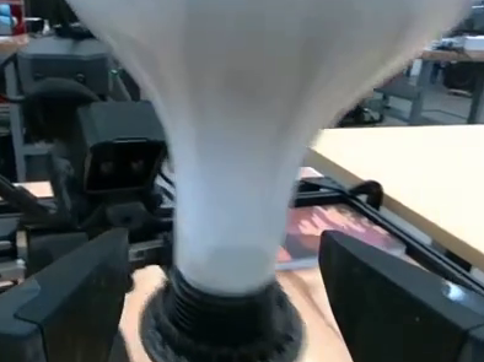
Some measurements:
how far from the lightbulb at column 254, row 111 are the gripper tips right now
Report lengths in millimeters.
38
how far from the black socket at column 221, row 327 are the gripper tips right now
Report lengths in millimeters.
32
